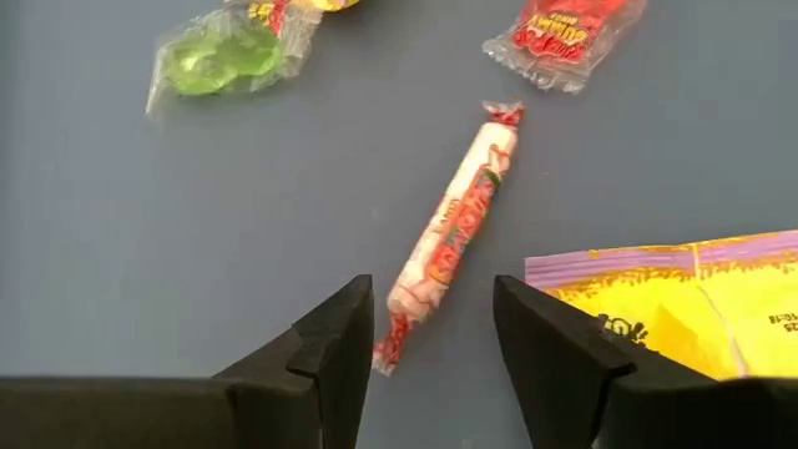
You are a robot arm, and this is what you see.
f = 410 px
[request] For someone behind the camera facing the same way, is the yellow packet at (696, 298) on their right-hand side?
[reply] yes
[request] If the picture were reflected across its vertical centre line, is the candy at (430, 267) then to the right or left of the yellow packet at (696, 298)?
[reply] right
